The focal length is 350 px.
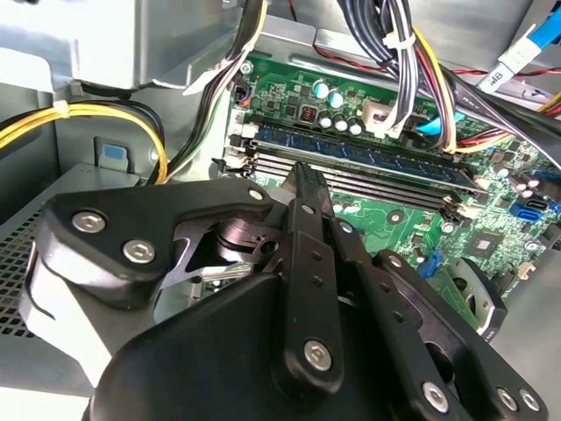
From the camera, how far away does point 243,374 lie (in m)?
0.061

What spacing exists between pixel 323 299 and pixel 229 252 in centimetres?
4.4

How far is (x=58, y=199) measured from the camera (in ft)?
0.242

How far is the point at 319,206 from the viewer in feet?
0.439

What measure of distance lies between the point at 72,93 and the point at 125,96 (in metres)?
0.033

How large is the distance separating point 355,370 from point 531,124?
0.455ft

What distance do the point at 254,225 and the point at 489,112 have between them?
0.372 feet

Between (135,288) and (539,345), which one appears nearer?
(135,288)

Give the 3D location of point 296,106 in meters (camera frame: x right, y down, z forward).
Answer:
(0.010, -0.060, 0.205)

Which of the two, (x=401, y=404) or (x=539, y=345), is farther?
(x=539, y=345)

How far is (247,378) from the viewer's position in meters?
0.060

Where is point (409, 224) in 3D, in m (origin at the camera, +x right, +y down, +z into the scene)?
(0.093, 0.011, 0.249)

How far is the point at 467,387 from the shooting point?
8.4 cm

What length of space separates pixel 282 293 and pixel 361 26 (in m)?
0.108

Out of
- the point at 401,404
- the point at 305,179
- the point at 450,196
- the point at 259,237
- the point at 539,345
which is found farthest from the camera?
the point at 539,345

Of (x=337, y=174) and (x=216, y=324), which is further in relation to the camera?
(x=337, y=174)

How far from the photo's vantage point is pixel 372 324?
0.269 feet

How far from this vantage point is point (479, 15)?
190mm

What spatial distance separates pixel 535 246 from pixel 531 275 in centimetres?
3.1

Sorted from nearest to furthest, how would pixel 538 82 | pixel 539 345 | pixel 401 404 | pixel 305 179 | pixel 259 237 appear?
pixel 401 404 → pixel 259 237 → pixel 305 179 → pixel 538 82 → pixel 539 345

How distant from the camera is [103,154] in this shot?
23.5 cm

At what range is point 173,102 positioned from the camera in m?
0.214

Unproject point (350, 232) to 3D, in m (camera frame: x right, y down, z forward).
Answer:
(0.026, 0.009, 0.128)
